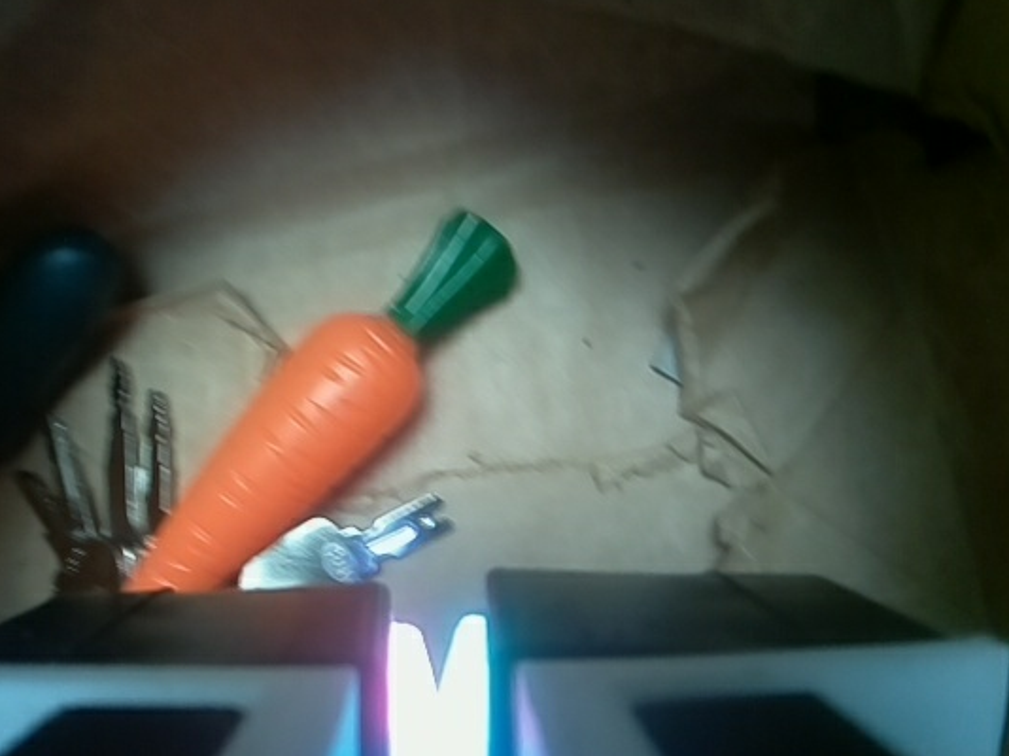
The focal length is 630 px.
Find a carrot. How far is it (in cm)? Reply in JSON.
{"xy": [348, 388], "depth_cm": 13.5}
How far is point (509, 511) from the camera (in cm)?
15.2
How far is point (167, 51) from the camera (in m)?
0.130
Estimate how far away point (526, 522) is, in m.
0.151
